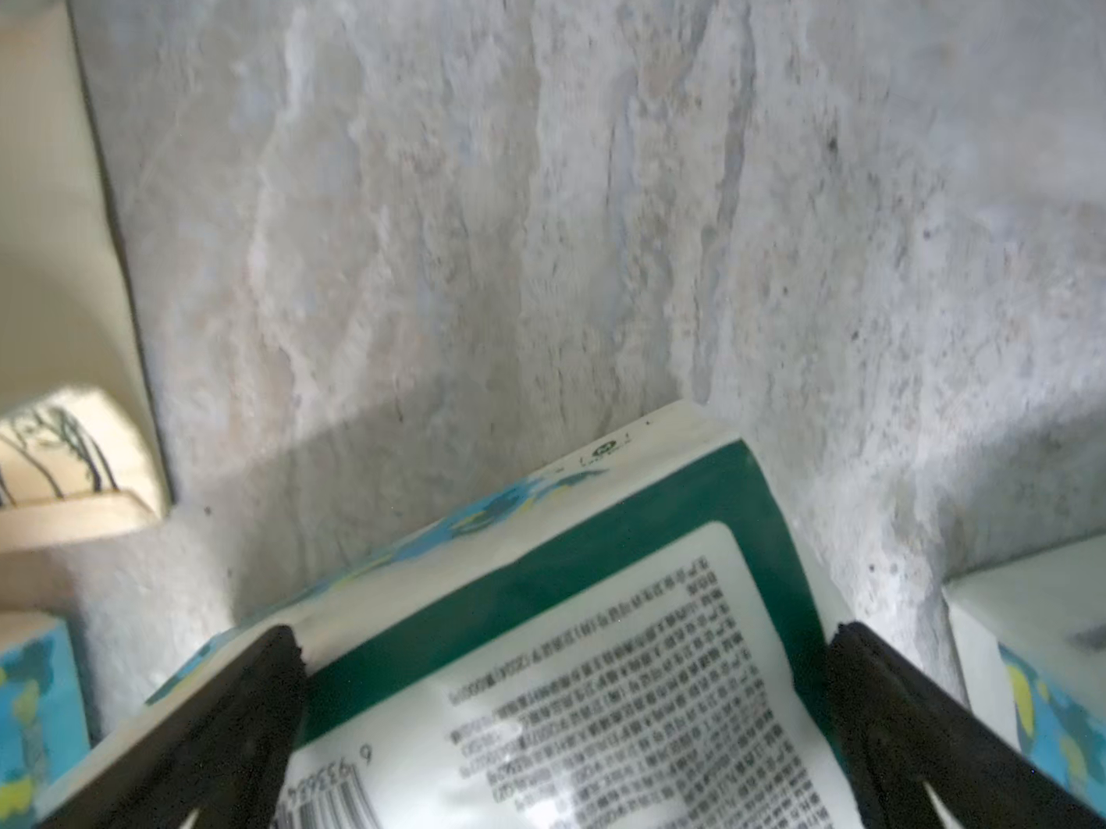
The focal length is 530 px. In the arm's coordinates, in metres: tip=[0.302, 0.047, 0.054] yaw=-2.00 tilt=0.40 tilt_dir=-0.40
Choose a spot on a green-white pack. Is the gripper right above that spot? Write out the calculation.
Green-white pack: pixel (561, 620)
Spot straight below the gripper: (558, 655)
Gap right in the image ≈ 0.000 m
Gap up in the image ≈ 0.012 m
Image right, in the arm's axes = (cos(yaw), sin(yaw)) = (cos(-2.00), sin(-2.00)) = (-0.416, -0.909)
Image up, in the arm's axes = (-sin(yaw), cos(yaw)) = (0.909, -0.416)
Move = gap right * image right + gap up * image up = 0.000 * (-0.416, -0.909) + 0.012 * (0.909, -0.416) = (0.011, -0.005) m
Goal = tip + move = (0.302, 0.047) + (0.011, -0.005) = (0.313, 0.042) m
Length of the move = sqrt(0.011^2 + (-0.005)^2) = 0.012 m
Lined up (within 0.02 m)? 0.012 < 0.02, so yes
